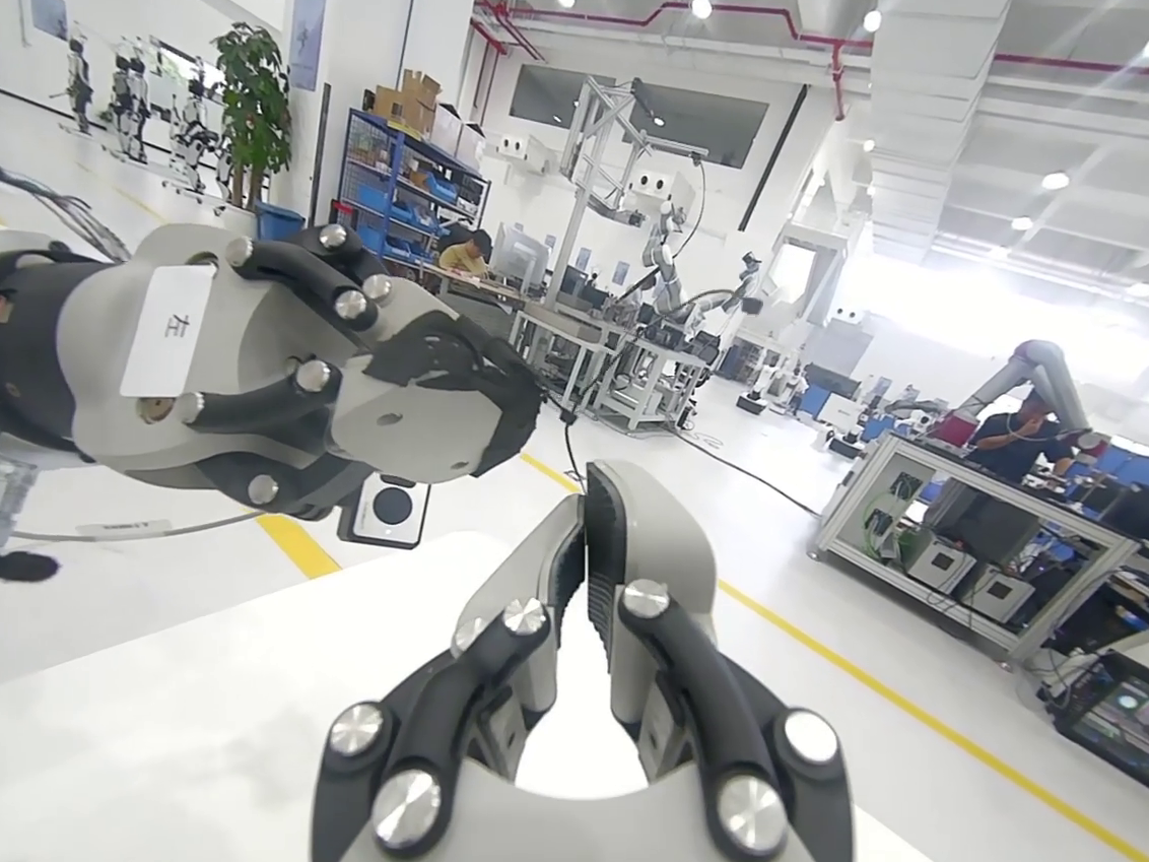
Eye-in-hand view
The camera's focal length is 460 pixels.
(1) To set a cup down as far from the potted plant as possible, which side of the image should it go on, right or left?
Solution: right
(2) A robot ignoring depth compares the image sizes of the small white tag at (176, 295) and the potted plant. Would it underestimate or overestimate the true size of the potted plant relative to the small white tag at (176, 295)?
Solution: underestimate
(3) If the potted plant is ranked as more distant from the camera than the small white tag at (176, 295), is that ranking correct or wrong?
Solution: correct
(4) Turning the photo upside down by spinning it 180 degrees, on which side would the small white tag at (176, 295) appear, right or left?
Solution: right
